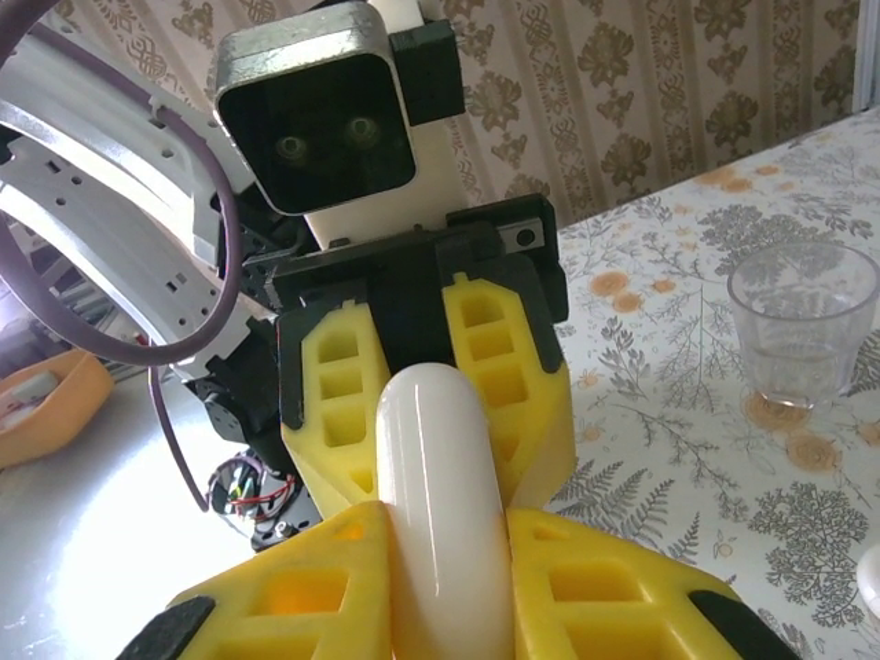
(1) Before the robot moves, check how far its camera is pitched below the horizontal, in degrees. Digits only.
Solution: 34
